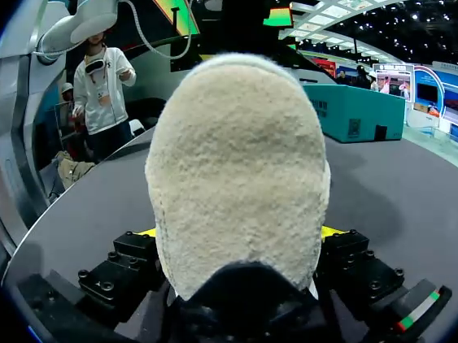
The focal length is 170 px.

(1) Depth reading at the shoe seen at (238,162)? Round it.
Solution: about 5 centimetres
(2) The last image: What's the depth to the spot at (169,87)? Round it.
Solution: about 221 centimetres
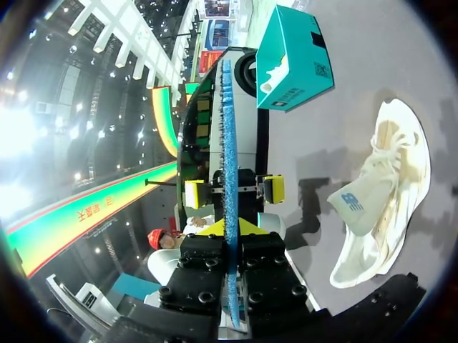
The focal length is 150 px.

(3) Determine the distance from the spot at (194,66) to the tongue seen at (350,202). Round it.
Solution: about 720 centimetres
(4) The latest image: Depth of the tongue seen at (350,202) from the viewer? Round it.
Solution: about 11 centimetres
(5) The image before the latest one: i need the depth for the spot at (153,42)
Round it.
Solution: about 198 centimetres
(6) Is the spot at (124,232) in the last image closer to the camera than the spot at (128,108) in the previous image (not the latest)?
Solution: no
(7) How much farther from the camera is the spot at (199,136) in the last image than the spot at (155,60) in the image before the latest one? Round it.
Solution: 72 centimetres
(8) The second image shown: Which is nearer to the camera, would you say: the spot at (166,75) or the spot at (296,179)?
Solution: the spot at (296,179)
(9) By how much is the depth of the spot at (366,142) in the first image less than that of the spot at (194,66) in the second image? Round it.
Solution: 520 centimetres
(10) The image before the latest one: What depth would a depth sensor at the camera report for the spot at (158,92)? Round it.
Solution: about 222 centimetres
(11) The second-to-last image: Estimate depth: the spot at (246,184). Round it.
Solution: about 5 centimetres
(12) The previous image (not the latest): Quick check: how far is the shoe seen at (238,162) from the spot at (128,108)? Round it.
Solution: about 286 centimetres
